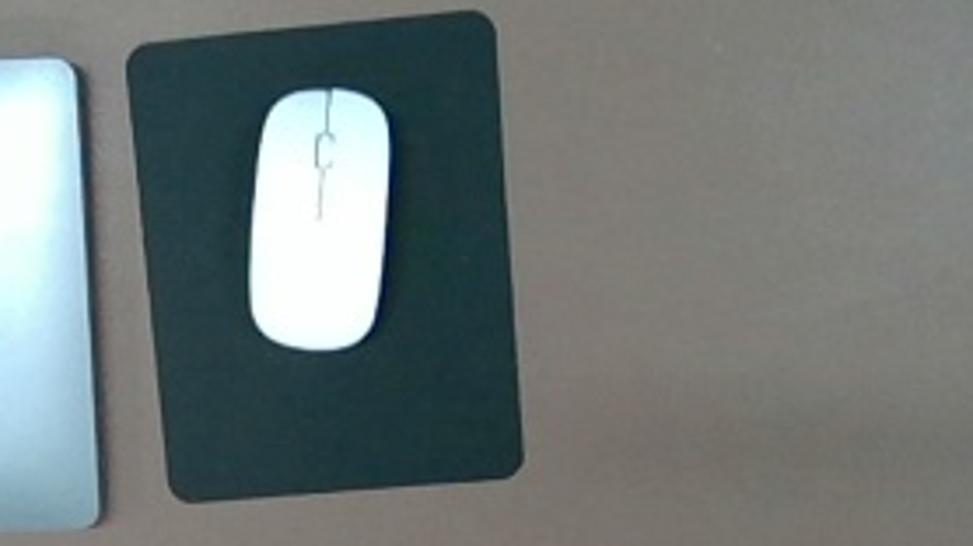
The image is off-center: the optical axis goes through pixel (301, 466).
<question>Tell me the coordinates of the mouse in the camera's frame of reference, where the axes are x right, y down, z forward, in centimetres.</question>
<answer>(1.1, -10.9, 59.0)</answer>
